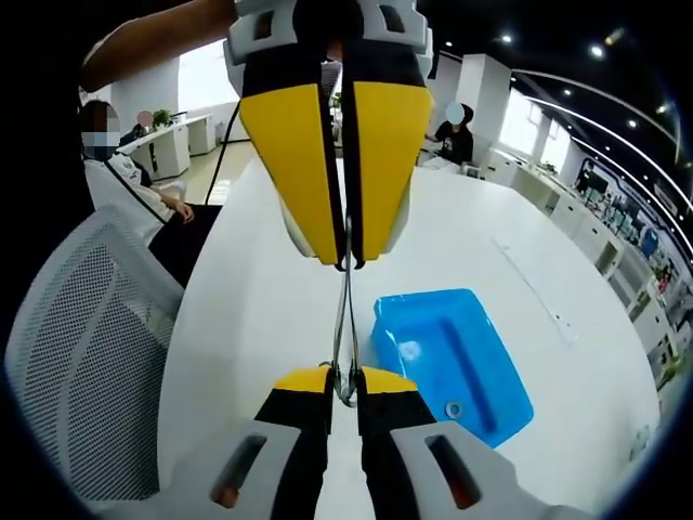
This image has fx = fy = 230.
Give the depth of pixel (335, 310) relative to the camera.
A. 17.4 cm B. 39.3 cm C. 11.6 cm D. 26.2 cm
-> D
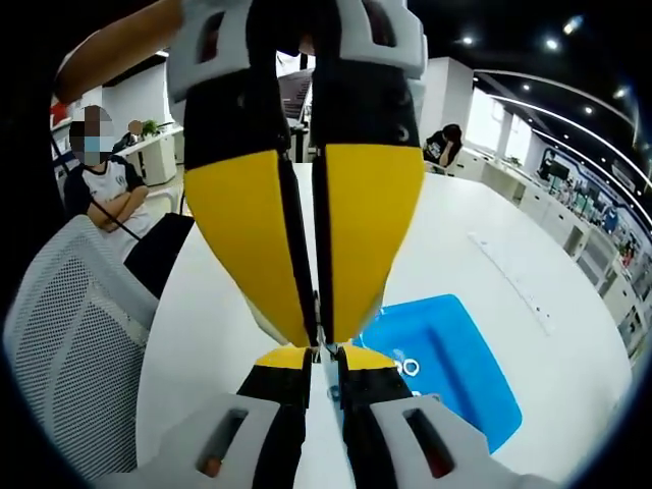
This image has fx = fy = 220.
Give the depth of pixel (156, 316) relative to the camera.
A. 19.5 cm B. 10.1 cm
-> A
